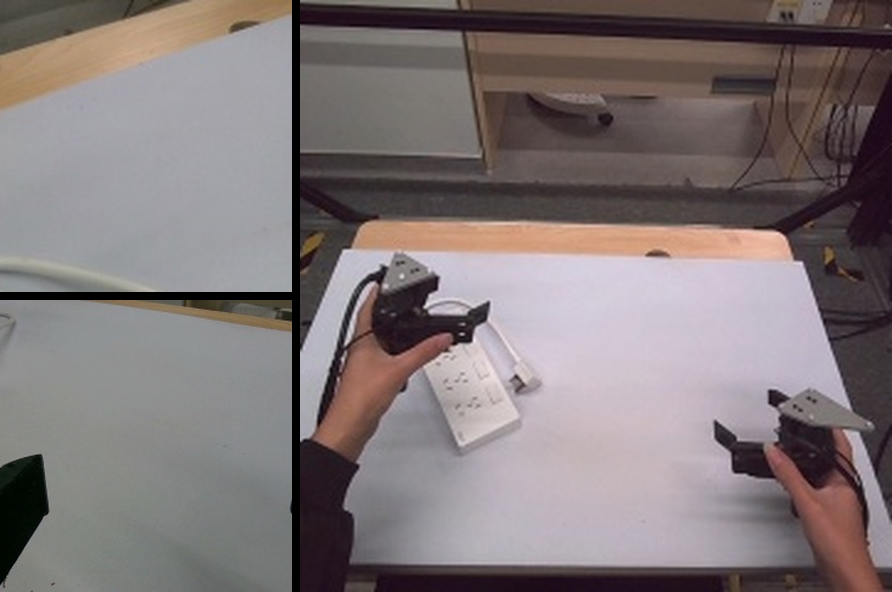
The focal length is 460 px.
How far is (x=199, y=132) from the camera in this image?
1.058ft

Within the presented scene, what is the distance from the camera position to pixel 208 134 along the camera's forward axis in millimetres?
322

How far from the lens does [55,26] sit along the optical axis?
156.3cm

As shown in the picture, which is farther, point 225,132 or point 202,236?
point 225,132

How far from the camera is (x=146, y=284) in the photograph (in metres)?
0.24

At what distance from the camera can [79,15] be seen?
5.332ft

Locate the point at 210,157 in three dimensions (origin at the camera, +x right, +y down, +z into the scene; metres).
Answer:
(0.042, 0.008, 0.305)

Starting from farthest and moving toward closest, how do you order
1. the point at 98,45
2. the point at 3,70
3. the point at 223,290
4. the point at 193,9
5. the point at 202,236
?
1. the point at 193,9
2. the point at 98,45
3. the point at 3,70
4. the point at 202,236
5. the point at 223,290

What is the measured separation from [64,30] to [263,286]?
1420mm

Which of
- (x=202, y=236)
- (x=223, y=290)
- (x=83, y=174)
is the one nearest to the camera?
(x=223, y=290)

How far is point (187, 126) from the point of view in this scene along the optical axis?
32.6cm

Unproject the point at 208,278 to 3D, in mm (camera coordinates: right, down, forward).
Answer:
(32, 69, 242)

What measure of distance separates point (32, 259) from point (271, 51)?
273 millimetres

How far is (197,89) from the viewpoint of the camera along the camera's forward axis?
357 millimetres

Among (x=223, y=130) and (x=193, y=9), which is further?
(x=193, y=9)

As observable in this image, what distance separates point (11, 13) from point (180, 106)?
4.695ft

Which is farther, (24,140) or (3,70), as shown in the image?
(3,70)

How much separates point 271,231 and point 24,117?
0.18 m

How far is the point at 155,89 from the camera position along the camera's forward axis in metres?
0.35

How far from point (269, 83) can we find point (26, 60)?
209mm

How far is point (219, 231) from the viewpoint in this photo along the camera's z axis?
0.865 ft

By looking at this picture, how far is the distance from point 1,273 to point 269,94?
236 mm

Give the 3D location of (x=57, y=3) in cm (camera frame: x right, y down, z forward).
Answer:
(-32.6, -52.7, 168.1)
